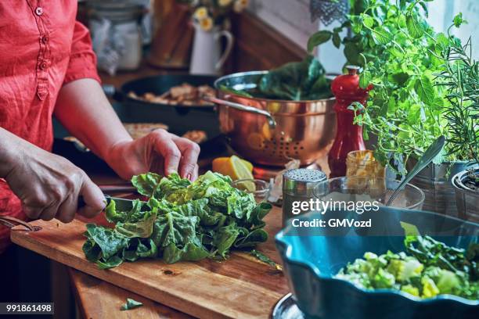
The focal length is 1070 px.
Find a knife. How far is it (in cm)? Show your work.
Position in the image: (117, 200)
Endpoints: (78, 200), (132, 204)
Span in pixels = sqrt((132 - 78)^2 + (204 - 200)^2) = 54 px
Physical span: about 8.6 cm
Depth = focal length * physical span / span in pixels = 1070 * 8.6 / 54 = 170.4 cm
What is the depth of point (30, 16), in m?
1.815
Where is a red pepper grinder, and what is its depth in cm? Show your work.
Position in the image: (346, 119)
Endpoints: (340, 176), (352, 66)
Span in pixels = sqrt((352 - 340)^2 + (176 - 66)^2) = 111 px
Physical span: about 19.0 cm
Depth = focal length * physical span / span in pixels = 1070 * 19.0 / 111 = 183.2 cm
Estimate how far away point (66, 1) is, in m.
1.911
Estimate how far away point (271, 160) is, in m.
2.010
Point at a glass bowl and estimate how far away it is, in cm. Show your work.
Position in the image: (369, 191)
Endpoints: (315, 187), (424, 196)
Span in pixels = sqrt((424 - 315)^2 + (196 - 187)^2) = 109 px
Physical span: about 16.4 cm
Depth = focal length * physical span / span in pixels = 1070 * 16.4 / 109 = 161.0 cm
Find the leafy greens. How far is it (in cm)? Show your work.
Position in the image: (178, 221)
Endpoints: (86, 237), (271, 207)
Span in pixels = sqrt((271 - 86)^2 + (237 - 207)^2) = 187 px
Physical span: about 28.8 cm
Depth = focal length * physical span / span in pixels = 1070 * 28.8 / 187 = 164.8 cm
